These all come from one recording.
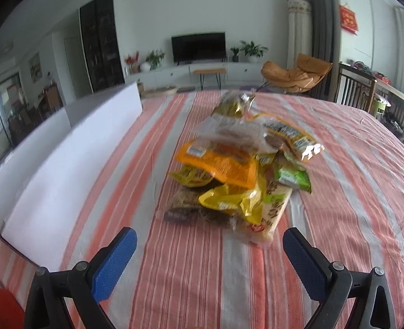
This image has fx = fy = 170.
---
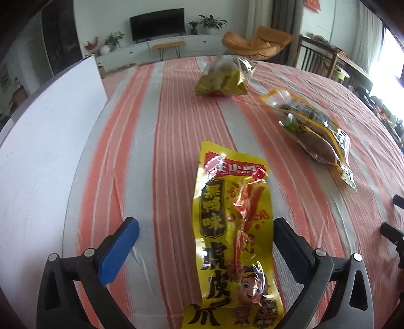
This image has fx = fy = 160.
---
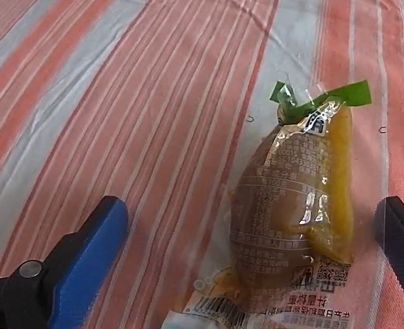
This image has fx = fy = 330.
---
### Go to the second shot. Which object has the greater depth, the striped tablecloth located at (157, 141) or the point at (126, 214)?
striped tablecloth located at (157, 141)

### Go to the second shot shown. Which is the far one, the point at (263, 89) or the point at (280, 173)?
point at (263, 89)

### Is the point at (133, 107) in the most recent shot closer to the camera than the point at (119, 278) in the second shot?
no

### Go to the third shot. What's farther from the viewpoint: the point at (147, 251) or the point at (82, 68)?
point at (82, 68)

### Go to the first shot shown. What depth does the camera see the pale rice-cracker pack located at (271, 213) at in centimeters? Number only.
16.7

